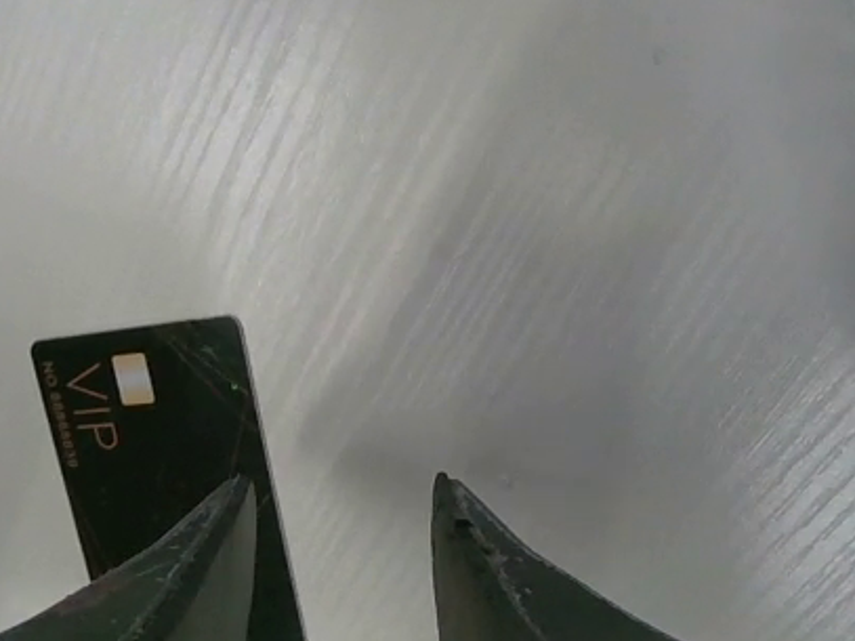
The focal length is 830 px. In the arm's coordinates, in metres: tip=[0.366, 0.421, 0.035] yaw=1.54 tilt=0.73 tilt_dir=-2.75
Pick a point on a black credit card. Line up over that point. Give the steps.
Black credit card: at (150, 408)
Going straight down, the gripper lands at: (364, 477)
Gap right in the picture ≈ -0.047 m
Gap up in the picture ≈ 0.010 m
Picture right, in the arm's axes = (cos(yaw), sin(yaw)) = (cos(1.54), sin(1.54)) = (0.031, 1.000)
Picture up, in the arm's axes = (-sin(yaw), cos(yaw)) = (-1.000, 0.031)
Move = gap right × picture right + gap up × picture up = -0.047 × (0.031, 1.000) + 0.010 × (-1.000, 0.031) = (-0.011, -0.047) m
Goal = tip + move = (0.366, 0.421) + (-0.011, -0.047) = (0.355, 0.374) m
Length of the move = √((-0.011)² + (-0.047)²) = 0.048 m
Lined up before the move (within 0.02 m)? 0.048 ≥ 0.02, so no
